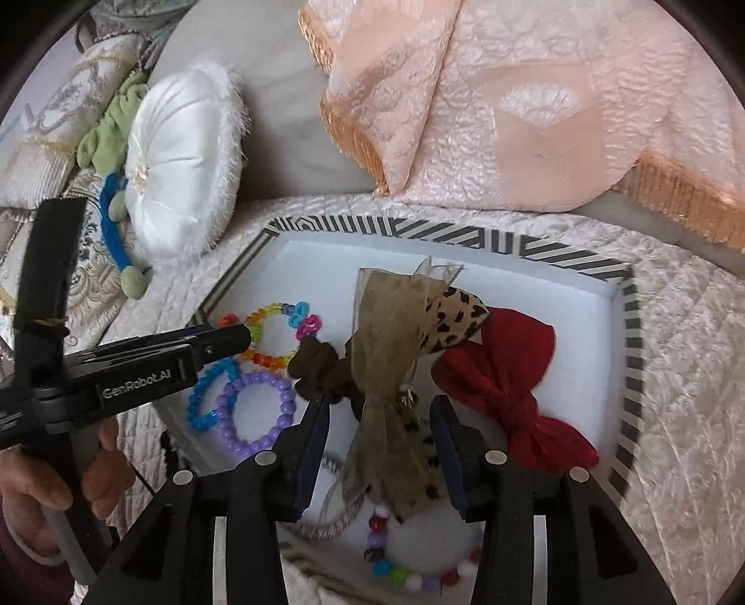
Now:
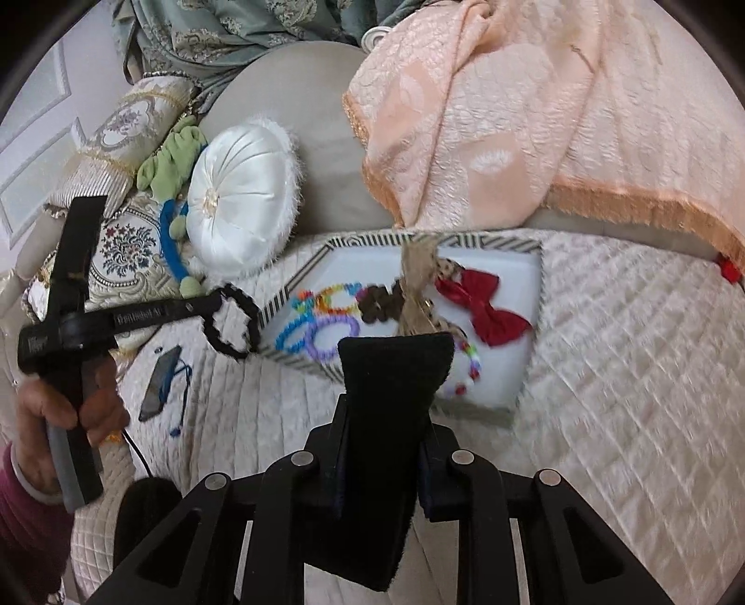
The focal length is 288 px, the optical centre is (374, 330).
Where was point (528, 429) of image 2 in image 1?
out of view
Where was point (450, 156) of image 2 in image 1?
[465, 87]
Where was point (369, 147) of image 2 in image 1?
[332, 75]
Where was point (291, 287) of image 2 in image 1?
[211, 304]
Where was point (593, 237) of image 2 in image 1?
[675, 250]
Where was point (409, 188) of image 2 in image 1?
[397, 136]
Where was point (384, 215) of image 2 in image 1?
[362, 176]
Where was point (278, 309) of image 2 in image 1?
hidden
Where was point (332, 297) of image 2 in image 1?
[264, 325]
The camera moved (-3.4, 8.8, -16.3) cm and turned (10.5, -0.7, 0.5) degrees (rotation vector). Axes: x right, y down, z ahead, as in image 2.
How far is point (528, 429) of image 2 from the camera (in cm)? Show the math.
Match in image 1: out of view, so can't triangulate
Depth by eye ≈ 19.6 cm
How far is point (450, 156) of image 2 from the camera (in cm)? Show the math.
Match in image 1: (465, 87)
Lens distortion: too large to triangulate
Depth by eye ≈ 37.9 cm
